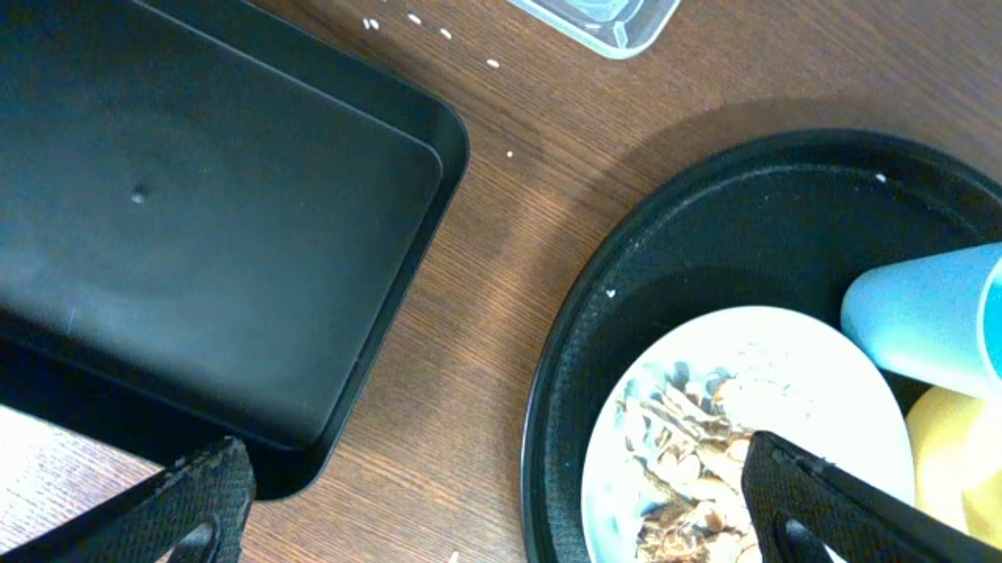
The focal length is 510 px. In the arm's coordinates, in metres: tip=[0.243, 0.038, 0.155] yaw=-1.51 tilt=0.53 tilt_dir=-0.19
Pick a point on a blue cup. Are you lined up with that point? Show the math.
Blue cup: pixel (924, 304)
Spot straight below the gripper: (451, 366)
Error right in the picture ≈ 0.215 m
Error up in the picture ≈ 0.034 m
Picture right, in the arm's axes = (cos(yaw), sin(yaw)) = (cos(-1.51), sin(-1.51)) = (0.061, -0.998)
Picture up, in the arm's axes = (-sin(yaw), cos(yaw)) = (0.998, 0.061)
Move = error right × picture right + error up × picture up = 0.215 × (0.061, -0.998) + 0.034 × (0.998, 0.061) = (0.047, -0.212) m
Target = tip + move = (0.243, 0.038) + (0.047, -0.212) = (0.290, -0.174) m
Distance to move = √(0.047² + (-0.212)²) = 0.217 m
Lined up (within 0.02 m)? 0.217 ≥ 0.02, so no
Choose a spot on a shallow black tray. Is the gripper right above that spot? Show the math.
Shallow black tray: pixel (811, 205)
Spot straight below the gripper: (451, 366)
Error right in the picture ≈ 0.206 m
Error up in the picture ≈ 0.092 m
Picture right, in the arm's axes = (cos(yaw), sin(yaw)) = (cos(-1.51), sin(-1.51)) = (0.061, -0.998)
Picture up, in the arm's axes = (-sin(yaw), cos(yaw)) = (0.998, 0.061)
Move = error right × picture right + error up × picture up = 0.206 × (0.061, -0.998) + 0.092 × (0.998, 0.061) = (0.104, -0.200) m
Target = tip + move = (0.243, 0.038) + (0.104, -0.200) = (0.347, -0.162) m
Distance to move = √(0.104² + (-0.200)²) = 0.225 m
Lined up (within 0.02 m)? 0.225 ≥ 0.02, so no
